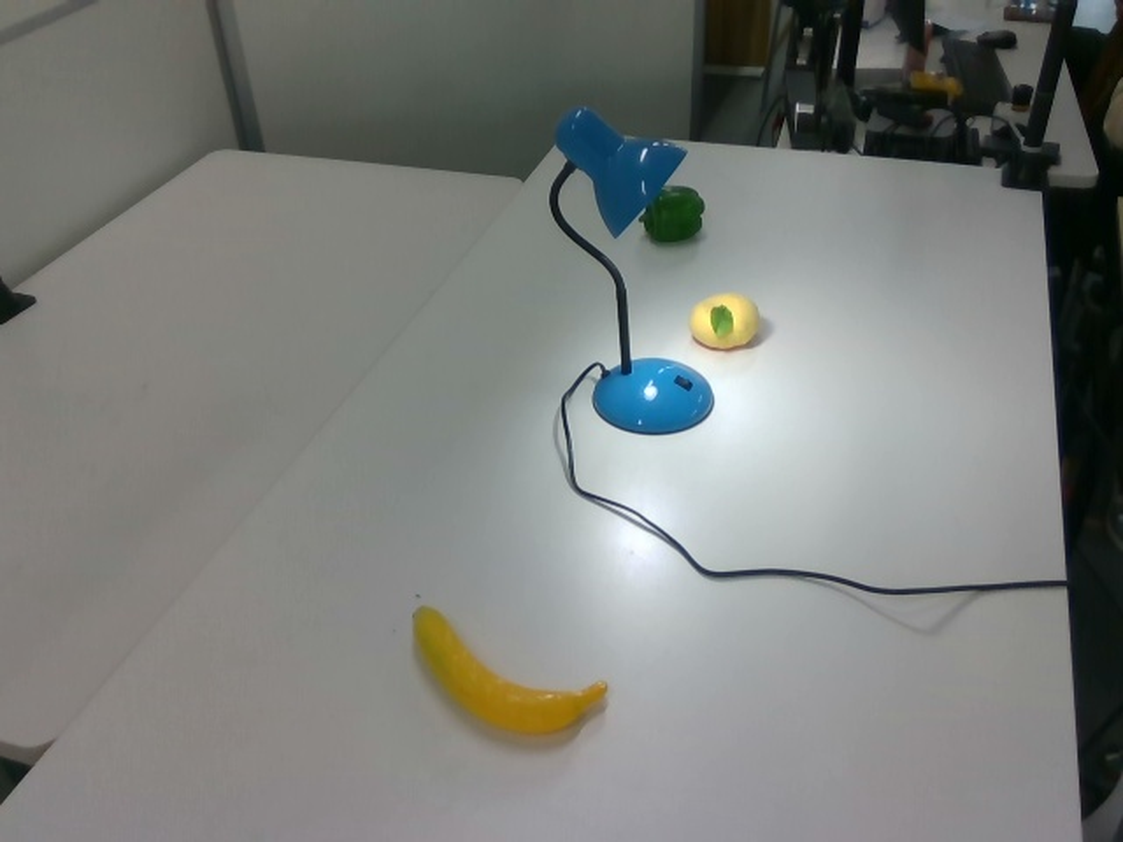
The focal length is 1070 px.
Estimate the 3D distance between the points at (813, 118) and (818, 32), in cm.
9.6
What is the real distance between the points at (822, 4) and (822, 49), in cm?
5.0
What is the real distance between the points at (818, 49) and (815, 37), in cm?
1.8
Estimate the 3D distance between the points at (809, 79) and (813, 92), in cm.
1.9
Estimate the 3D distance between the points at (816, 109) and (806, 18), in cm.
9.9
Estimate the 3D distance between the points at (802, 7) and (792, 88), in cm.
7.1
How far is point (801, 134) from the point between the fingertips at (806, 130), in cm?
1.2
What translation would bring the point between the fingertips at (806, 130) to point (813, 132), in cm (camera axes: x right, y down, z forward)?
0.4, 0.6, -1.4
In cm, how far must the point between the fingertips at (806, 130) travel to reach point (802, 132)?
1.9
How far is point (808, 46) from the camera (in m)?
0.963
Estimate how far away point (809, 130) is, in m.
1.040
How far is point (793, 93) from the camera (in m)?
1.000
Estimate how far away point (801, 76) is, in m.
0.971
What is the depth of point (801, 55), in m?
0.962
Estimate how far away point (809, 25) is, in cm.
96.0
